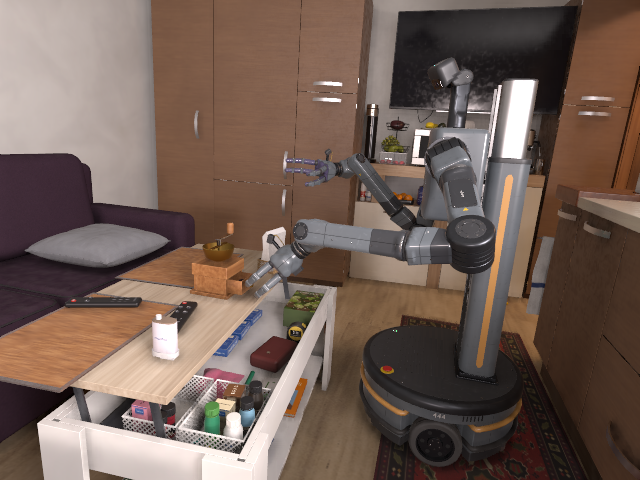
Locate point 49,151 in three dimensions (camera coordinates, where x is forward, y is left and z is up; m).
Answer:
(2.271, 1.520, 0.497)

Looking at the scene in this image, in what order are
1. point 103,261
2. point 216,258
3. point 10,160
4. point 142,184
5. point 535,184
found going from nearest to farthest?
point 216,258 < point 103,261 < point 10,160 < point 535,184 < point 142,184

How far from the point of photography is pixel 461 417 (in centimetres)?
130.3

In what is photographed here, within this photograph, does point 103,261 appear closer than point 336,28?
Yes

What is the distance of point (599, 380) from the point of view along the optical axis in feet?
4.13

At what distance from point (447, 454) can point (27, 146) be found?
2.45 m

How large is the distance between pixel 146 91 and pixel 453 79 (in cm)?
244.7

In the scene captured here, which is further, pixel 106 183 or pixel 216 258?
pixel 106 183

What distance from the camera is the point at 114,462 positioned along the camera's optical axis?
0.85m

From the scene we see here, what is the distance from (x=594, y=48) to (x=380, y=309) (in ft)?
7.00

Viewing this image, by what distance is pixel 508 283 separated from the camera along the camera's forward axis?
133.9 centimetres

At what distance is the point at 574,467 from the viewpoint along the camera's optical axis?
1.40 metres

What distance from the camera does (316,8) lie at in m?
2.57

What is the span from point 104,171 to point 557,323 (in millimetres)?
2728

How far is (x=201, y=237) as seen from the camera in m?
3.09

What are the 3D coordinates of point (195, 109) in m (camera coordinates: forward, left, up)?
(2.874, 0.885, 0.928)

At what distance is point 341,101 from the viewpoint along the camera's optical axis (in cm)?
267.3

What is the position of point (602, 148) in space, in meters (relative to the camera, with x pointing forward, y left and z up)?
(2.666, -1.863, 0.603)

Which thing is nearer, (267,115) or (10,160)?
(10,160)

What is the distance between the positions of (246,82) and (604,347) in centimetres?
248.6

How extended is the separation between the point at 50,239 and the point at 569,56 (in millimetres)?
3150

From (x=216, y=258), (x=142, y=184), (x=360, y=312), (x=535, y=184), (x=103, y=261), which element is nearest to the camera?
(x=216, y=258)

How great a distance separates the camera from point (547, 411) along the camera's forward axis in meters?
1.70
